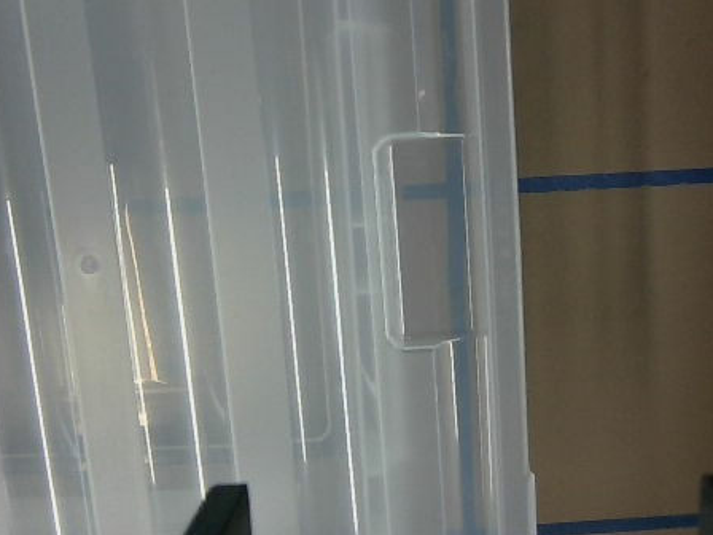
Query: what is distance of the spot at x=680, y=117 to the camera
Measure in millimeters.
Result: Depth: 442 millimeters.
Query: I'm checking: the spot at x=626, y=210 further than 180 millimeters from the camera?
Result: yes
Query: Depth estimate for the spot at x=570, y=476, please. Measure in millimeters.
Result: Around 497 millimeters.
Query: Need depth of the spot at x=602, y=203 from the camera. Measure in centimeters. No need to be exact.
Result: 46 centimeters, roughly.
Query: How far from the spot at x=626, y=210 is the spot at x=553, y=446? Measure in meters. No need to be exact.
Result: Close to 0.16 meters.
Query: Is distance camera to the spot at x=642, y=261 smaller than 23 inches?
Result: yes
